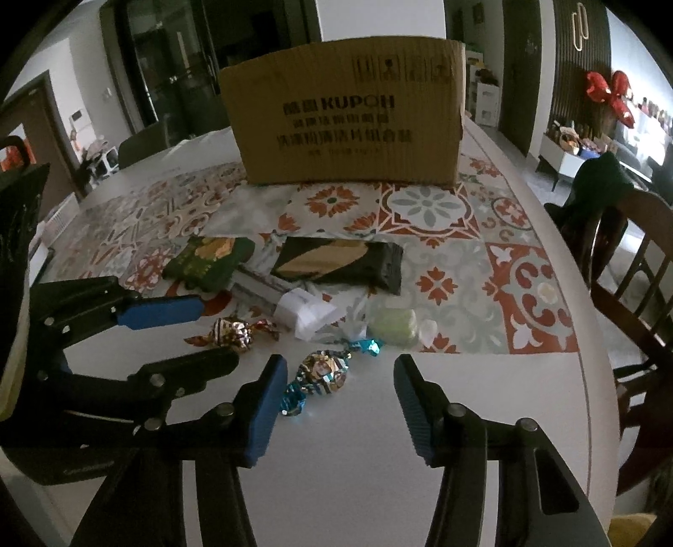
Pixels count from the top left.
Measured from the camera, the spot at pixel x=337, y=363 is 5 inches away.
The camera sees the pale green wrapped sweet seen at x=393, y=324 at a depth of 6 inches.
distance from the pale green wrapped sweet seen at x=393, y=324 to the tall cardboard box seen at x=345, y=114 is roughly 7 inches
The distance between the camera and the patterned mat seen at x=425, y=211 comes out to 8 inches.
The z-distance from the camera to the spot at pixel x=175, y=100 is 46 inches.
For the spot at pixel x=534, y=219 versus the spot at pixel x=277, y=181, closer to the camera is the spot at pixel x=534, y=219.
